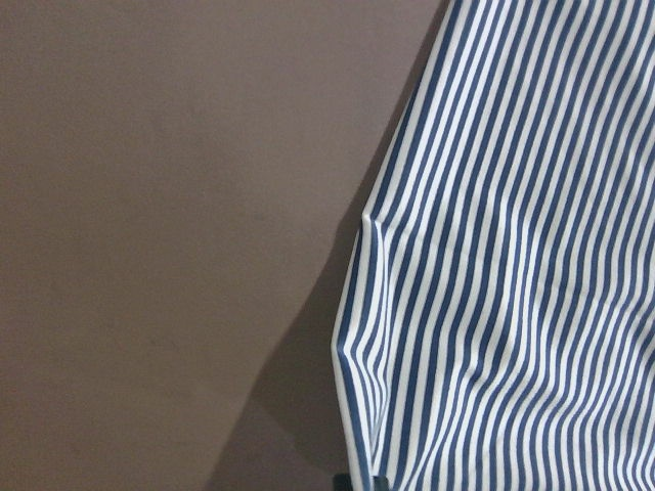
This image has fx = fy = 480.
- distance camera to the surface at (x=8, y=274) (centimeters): 16.3
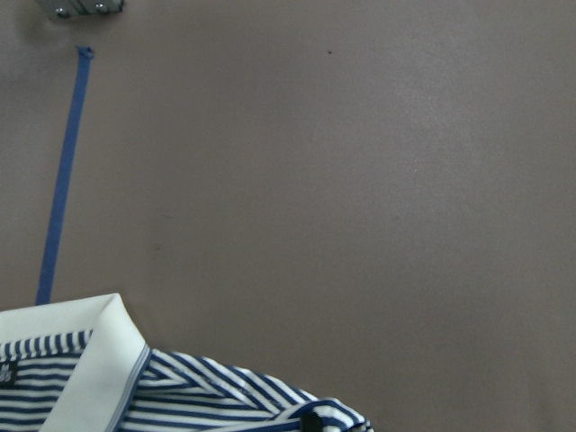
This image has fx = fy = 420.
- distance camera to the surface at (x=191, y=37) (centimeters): 31.0
